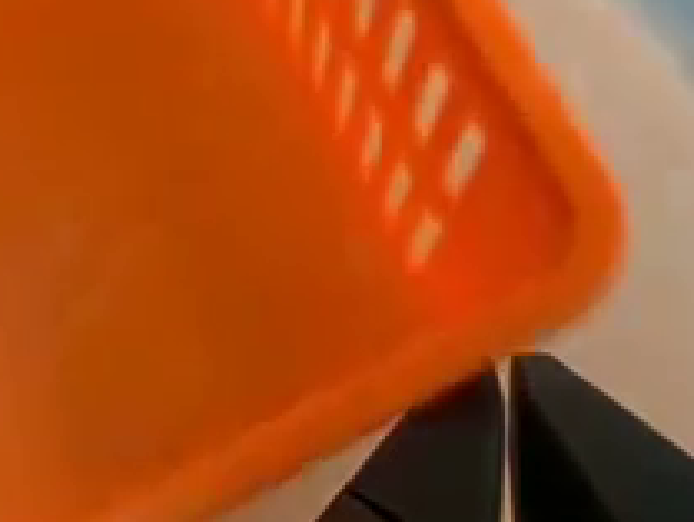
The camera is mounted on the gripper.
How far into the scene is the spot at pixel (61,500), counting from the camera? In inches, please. roughly 8.1 in
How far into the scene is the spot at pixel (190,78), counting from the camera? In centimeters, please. roughly 22.1 cm
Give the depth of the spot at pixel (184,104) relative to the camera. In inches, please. roughly 8.7 in
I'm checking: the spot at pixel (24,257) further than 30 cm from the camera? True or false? false
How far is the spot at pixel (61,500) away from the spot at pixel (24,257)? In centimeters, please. roughly 4.7 cm
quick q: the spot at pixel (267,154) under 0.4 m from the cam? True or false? true
